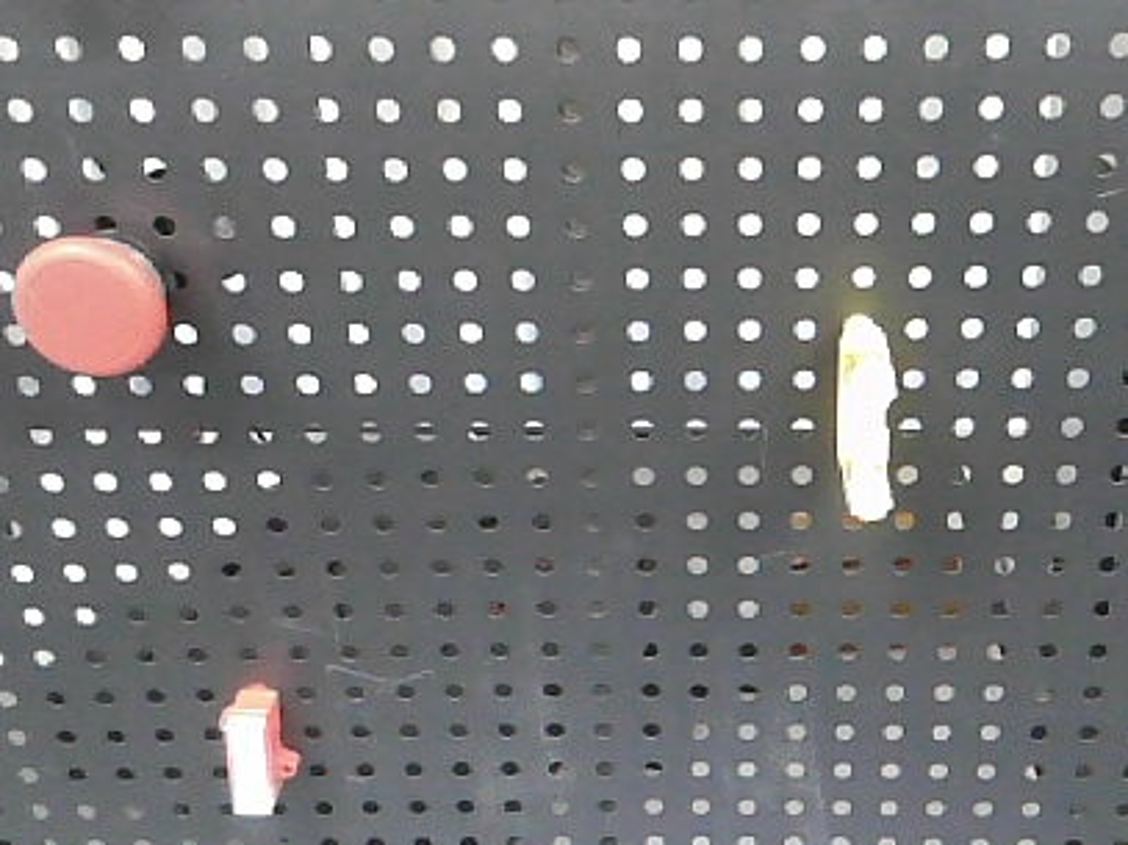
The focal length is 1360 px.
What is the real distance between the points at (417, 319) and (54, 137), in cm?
10.4
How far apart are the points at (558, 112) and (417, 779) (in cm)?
23.1
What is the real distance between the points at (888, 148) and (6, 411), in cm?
26.3
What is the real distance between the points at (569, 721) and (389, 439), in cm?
11.4
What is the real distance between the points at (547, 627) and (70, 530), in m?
0.147
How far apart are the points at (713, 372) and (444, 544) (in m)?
0.099
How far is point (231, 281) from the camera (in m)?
0.378
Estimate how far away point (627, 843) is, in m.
0.470
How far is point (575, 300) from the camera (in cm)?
38.3
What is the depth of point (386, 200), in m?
0.367
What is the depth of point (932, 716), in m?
0.441
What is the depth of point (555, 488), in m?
0.410
